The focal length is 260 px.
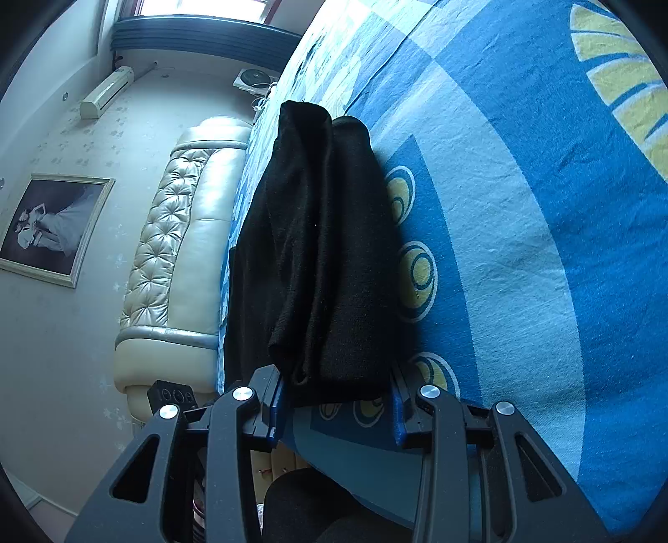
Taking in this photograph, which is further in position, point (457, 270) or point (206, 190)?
point (206, 190)

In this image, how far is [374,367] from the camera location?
7.8cm

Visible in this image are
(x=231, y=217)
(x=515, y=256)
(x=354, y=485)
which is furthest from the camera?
(x=231, y=217)

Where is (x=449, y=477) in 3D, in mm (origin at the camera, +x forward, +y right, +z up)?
(42, 26, -46)

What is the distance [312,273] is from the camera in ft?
0.309

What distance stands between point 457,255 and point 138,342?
1.251m

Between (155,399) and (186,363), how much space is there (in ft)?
2.614

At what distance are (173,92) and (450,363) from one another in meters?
3.061

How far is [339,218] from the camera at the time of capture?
0.102 m

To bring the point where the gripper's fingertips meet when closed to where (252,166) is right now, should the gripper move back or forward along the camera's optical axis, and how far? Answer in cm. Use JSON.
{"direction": "forward", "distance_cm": 83.2}

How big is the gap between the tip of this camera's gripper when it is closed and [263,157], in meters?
0.777

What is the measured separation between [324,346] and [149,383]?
1.214 m

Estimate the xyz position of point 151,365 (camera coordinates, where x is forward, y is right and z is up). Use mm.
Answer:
(850, -813, -370)

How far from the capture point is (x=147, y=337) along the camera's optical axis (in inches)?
34.86

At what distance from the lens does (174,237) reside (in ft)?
3.703

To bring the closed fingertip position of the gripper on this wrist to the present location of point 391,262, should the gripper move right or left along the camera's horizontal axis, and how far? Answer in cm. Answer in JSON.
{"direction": "right", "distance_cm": 2.0}

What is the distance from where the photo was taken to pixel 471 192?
0.086 meters

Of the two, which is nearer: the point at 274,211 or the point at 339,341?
the point at 339,341

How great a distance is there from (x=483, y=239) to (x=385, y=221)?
4.3cm

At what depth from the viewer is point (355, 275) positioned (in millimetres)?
91

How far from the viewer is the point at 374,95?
16.2cm

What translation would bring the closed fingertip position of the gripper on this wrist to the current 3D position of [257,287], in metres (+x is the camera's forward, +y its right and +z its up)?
(0.043, -0.057, 0.031)

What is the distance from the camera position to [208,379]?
0.946m

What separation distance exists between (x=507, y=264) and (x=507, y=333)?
22 millimetres

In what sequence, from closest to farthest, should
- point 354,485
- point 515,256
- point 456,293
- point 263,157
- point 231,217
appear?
point 515,256
point 456,293
point 354,485
point 263,157
point 231,217

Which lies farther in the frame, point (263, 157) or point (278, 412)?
point (263, 157)

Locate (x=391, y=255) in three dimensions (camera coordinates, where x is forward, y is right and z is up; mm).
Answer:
(101, 21, 10)
